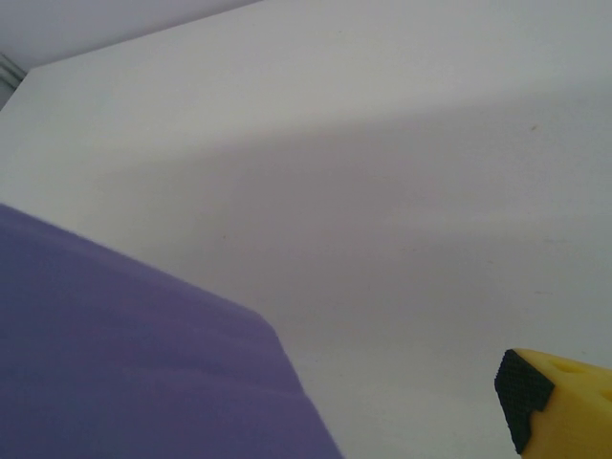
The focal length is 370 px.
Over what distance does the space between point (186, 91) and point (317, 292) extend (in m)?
0.316

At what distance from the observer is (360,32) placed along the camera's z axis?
377mm

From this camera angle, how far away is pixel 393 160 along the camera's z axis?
0.285m

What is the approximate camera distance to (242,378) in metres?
0.240

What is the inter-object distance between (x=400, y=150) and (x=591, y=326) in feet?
0.542

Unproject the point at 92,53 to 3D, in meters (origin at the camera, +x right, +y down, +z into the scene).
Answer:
(-0.355, -0.289, 0.608)

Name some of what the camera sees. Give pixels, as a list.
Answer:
- purple card [124,363]

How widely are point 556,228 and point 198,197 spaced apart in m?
0.278

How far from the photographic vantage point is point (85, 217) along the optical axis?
39.1cm

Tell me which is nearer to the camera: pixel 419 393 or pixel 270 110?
pixel 419 393

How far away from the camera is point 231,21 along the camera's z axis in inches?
19.19

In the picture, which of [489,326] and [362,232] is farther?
[362,232]

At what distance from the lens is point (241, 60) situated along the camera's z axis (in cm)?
43.1

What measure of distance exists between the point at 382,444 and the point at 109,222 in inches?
12.60

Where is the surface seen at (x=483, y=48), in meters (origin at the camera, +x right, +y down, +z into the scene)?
(0.146, -0.150, 0.308)

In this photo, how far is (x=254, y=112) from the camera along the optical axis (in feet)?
1.231

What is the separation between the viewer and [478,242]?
23.2 centimetres

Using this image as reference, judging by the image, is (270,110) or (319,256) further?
(270,110)
